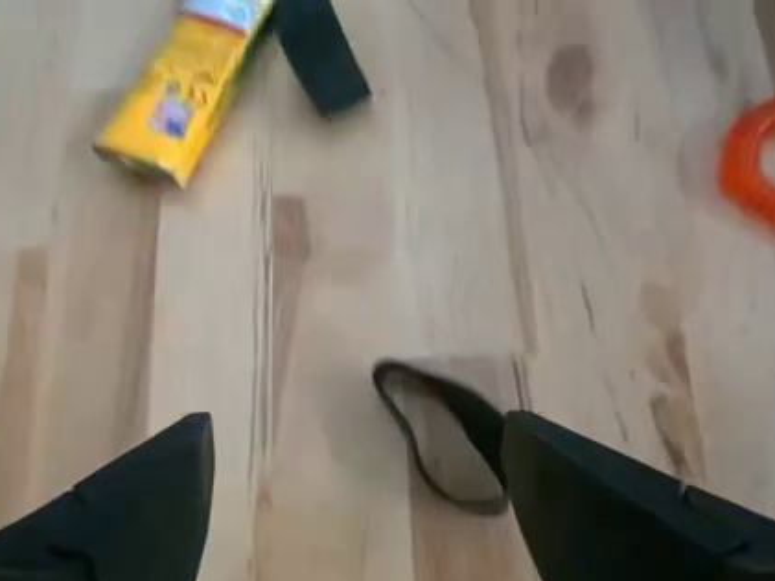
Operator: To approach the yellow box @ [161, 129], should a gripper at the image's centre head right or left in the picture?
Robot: left
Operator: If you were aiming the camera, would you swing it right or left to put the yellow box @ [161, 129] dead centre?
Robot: left
